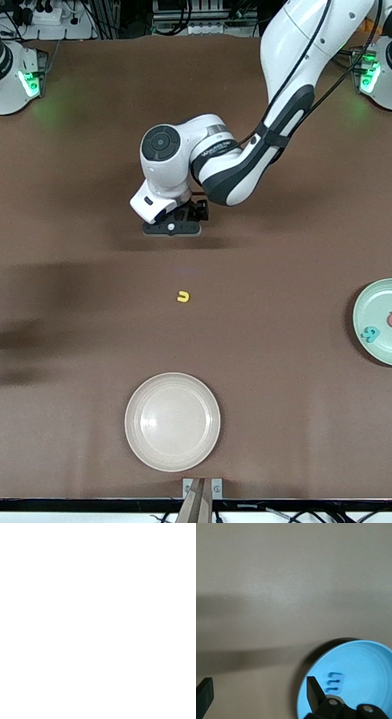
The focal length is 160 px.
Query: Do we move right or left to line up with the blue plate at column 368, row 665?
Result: right
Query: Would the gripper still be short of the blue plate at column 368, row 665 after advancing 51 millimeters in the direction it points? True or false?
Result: True
